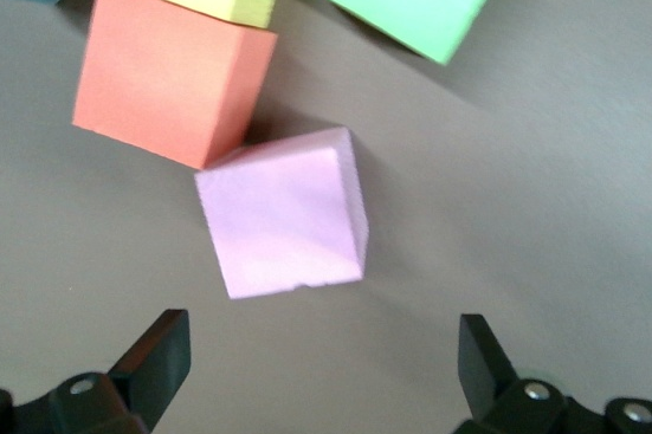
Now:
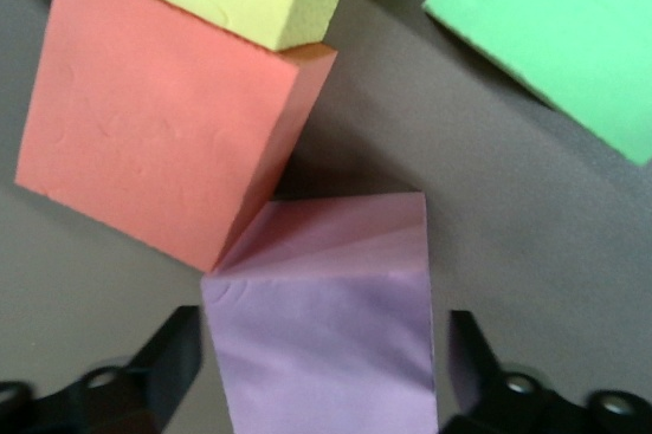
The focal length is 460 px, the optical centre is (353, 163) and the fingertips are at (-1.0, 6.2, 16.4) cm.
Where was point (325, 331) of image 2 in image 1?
[277, 201]
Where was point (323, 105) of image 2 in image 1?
[278, 78]
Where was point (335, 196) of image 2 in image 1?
[288, 136]
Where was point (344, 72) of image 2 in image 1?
[288, 53]
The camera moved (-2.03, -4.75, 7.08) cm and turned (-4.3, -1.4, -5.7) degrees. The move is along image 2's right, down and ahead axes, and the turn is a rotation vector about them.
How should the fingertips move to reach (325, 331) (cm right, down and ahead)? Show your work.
In image 1: (277, 201)
Lens distortion: small
With the camera's turn undone = (277, 201) rotated by (4.3, 1.4, 5.7) degrees = (287, 159)
Disparity in y = 159 - 331 = -172 px
Pixels from centre = 159 - 163 = -4 px
Depth = (focal length * move down - pixels from centre * move ahead) / disparity = (460 * (-4.75) - (-4) * 7.08) / (-172) = (-2185 - (-28.32)) / (-172) = -2156.68 / (-172) = 12.5 cm
Right of the camera = (x - centre x) * depth / focal length = (325 - 353) * 12.5 / 460 = -0.8 cm
Down from the camera = (y - centre y) * depth / focal length = (331 - 163) * 12.5 / 460 = 4.6 cm
Offset = (right, down, depth) - fingertips = (-0.8, 4.6, 12.5) - (-1.0, 6.2, 16.4) = (0.2, -1.6, -3.9) cm
If I closed now, would that point be between the fingertips? no
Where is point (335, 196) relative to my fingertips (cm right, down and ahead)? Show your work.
In image 1: (288, 136)
Lens distortion: small
With the camera's turn undone = (288, 136) rotated by (4.3, 1.4, 5.7) degrees = (304, 96)
Disparity in y = 96 - 196 = -100 px
Pixels from centre = 96 - 163 = -67 px
Depth = (focal length * move down - pixels from centre * move ahead) / disparity = (460 * (-4.75) - (-67) * 7.08) / (-100) = (-2185 - (-474.36)) / (-100) = -1710.64 / (-100) = 17.1 cm
Right of the camera = (x - centre x) * depth / focal length = (335 - 353) * 17.1 / 460 = -0.7 cm
Down from the camera = (y - centre y) * depth / focal length = (196 - 163) * 17.1 / 460 = 1.2 cm
Offset = (right, down, depth) - fingertips = (-0.7, 1.2, 17.1) - (-1.0, 6.2, 16.4) = (0.3, -5.0, 0.7) cm
If I closed now, would that point be between the fingertips? no
